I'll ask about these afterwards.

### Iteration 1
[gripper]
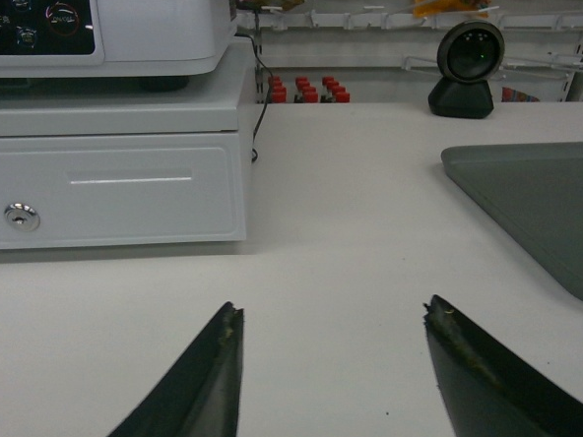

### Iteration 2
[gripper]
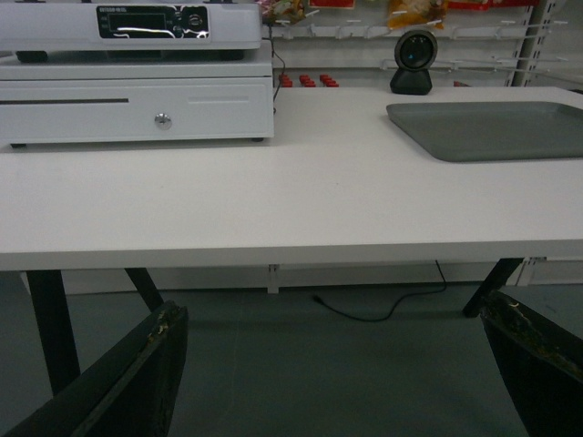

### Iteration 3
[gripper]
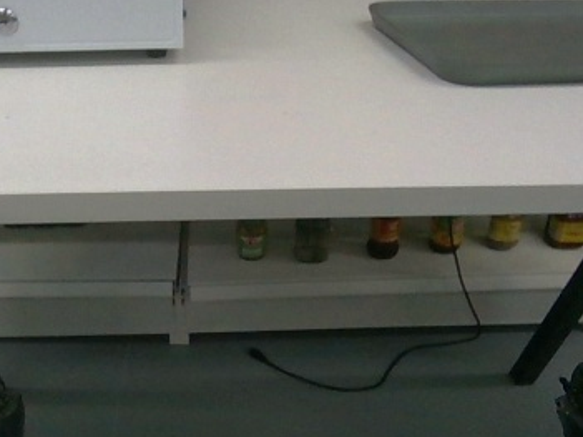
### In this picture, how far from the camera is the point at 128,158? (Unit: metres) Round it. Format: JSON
{"value_m": 0.43}

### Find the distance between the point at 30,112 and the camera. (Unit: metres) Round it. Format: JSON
{"value_m": 0.48}

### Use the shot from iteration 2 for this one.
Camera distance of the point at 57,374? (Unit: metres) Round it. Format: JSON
{"value_m": 0.65}

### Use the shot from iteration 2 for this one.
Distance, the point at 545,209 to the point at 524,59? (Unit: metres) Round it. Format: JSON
{"value_m": 1.31}

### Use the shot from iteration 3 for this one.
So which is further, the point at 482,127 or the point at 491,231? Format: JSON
{"value": "point at 491,231"}

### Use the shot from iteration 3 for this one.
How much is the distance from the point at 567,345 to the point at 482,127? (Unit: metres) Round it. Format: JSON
{"value_m": 1.15}

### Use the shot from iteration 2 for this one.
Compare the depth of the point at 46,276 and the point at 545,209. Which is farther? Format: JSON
{"value": "point at 46,276"}

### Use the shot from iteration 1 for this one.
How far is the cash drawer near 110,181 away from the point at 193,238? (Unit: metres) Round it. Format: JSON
{"value_m": 0.07}

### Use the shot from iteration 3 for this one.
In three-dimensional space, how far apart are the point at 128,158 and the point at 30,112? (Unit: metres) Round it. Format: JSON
{"value_m": 0.11}

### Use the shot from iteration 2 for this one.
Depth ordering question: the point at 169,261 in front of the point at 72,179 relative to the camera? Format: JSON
{"value": true}

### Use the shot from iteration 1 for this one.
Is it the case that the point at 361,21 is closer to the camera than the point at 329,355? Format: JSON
{"value": false}

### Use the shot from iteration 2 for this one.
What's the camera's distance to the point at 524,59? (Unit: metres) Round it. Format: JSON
{"value_m": 1.38}

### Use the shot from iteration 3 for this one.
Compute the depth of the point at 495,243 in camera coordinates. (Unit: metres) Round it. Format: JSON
{"value_m": 1.50}

